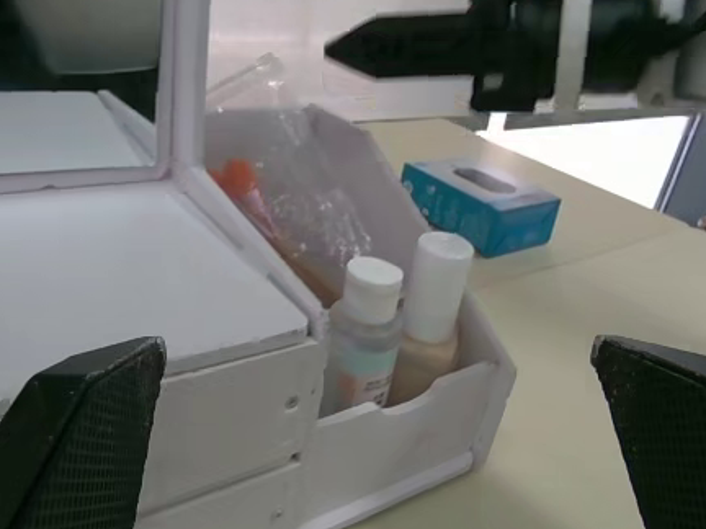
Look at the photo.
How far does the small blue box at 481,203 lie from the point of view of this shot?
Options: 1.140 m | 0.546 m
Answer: 0.546 m
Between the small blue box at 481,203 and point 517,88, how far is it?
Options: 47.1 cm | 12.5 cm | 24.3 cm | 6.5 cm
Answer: 24.3 cm
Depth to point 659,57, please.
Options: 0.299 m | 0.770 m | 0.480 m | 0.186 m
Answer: 0.299 m
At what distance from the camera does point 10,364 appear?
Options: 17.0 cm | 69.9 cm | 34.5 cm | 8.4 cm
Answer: 17.0 cm
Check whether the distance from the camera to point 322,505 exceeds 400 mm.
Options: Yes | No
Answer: No
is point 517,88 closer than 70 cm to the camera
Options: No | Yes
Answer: Yes
